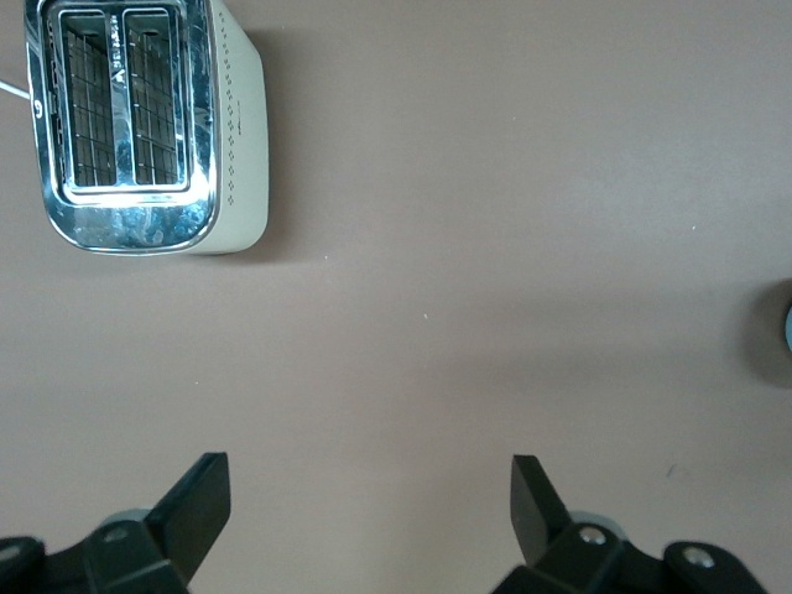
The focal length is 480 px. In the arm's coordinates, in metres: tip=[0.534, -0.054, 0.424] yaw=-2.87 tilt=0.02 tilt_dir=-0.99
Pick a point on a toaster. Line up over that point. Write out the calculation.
Toaster: pixel (150, 102)
Spot straight below the gripper: (394, 330)
Offset right in the image ≈ -0.208 m
Offset up in the image ≈ 0.227 m
Image right, in the arm's axes = (cos(yaw), sin(yaw)) = (cos(-2.87), sin(-2.87)) = (-0.963, -0.268)
Image up, in the arm's axes = (-sin(yaw), cos(yaw)) = (0.268, -0.963)
Move = offset right × image right + offset up × image up = -0.208 × (-0.963, -0.268) + 0.227 × (0.268, -0.963) = (0.261, -0.163) m
New position = tip + move = (0.534, -0.054) + (0.261, -0.163) = (0.795, -0.217) m
Length of the move = √(0.261² + (-0.163)²) = 0.308 m
Lined up before the move (within 0.02 m)? 0.308 ≥ 0.02, so no
